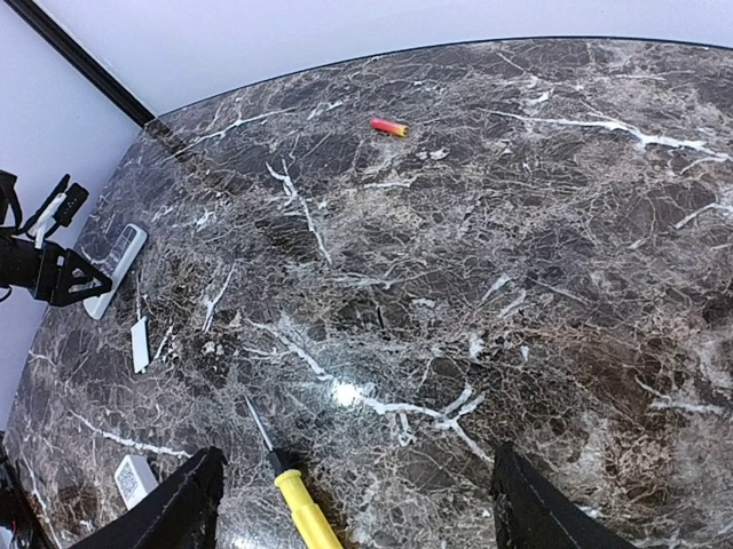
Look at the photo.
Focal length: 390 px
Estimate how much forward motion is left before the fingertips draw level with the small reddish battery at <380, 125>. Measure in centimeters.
30.9
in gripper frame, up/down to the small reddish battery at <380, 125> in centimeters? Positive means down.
-6.4
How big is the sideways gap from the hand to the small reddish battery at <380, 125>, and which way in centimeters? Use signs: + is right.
2.1
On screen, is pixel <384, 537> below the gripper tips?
yes
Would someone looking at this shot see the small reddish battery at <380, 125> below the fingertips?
no
